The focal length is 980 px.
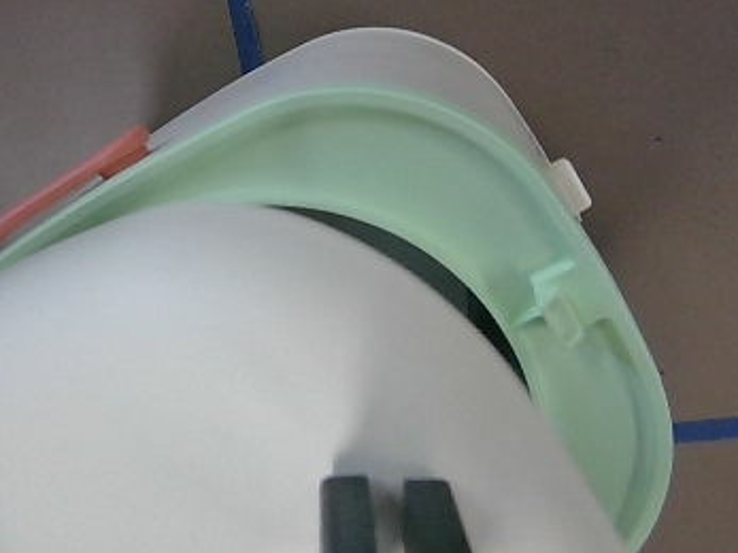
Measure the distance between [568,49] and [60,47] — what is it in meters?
0.201

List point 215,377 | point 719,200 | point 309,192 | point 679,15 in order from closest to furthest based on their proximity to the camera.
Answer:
point 215,377 → point 309,192 → point 679,15 → point 719,200

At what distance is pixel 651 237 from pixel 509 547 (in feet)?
0.834

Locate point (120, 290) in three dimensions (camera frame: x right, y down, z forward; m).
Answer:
(-0.046, 0.003, 0.181)

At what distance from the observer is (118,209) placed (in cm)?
23.5

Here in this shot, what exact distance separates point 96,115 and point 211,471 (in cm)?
25.0

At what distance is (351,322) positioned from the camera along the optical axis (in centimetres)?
17.6

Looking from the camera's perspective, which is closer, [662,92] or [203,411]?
[203,411]

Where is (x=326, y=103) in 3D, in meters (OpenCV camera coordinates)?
(-0.010, -0.040, 0.224)

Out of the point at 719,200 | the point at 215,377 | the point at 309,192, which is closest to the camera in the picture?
the point at 215,377

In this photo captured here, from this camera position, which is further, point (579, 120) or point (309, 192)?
point (579, 120)

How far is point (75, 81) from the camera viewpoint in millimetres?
390

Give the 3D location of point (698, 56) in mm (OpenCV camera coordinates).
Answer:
(123, -83, 369)

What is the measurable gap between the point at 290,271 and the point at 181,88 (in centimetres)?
23.0

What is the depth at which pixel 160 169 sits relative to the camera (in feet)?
0.758

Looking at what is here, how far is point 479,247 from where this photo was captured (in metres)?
0.229

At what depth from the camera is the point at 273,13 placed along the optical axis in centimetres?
37.3

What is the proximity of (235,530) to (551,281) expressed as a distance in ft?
0.299

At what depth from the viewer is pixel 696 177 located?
0.387 m

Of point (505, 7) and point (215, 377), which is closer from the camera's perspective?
point (215, 377)

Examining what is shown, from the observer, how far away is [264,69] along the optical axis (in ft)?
1.139

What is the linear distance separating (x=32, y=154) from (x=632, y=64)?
245 mm

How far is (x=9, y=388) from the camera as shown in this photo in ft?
0.629
